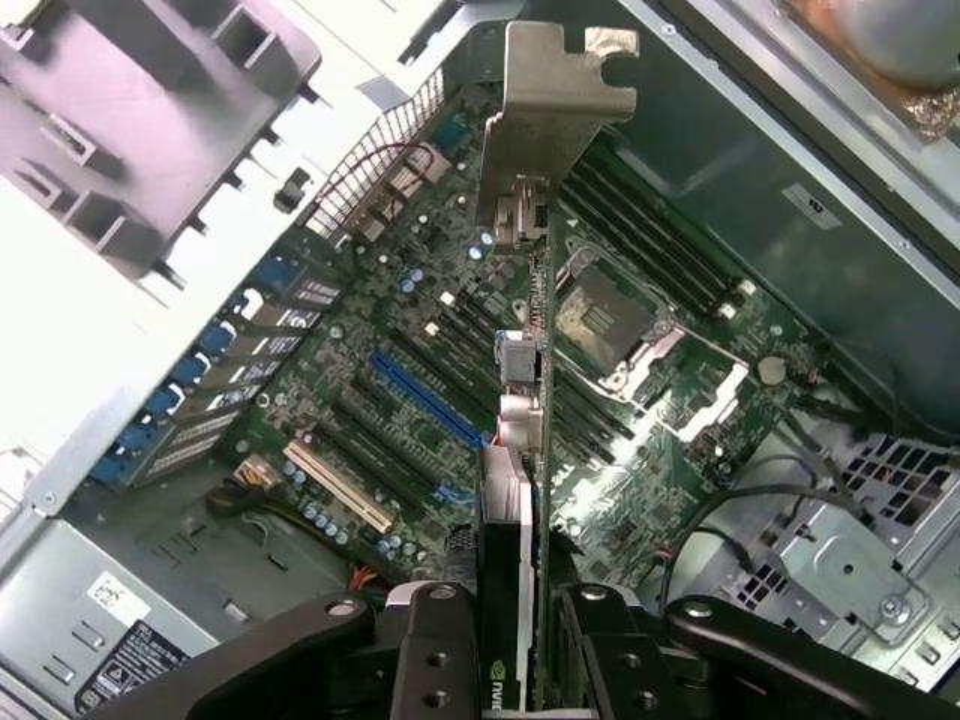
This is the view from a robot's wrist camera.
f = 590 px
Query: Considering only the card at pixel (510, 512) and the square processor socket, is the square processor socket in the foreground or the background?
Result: the background
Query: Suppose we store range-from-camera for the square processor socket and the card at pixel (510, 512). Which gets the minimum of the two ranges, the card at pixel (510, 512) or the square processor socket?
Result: the card
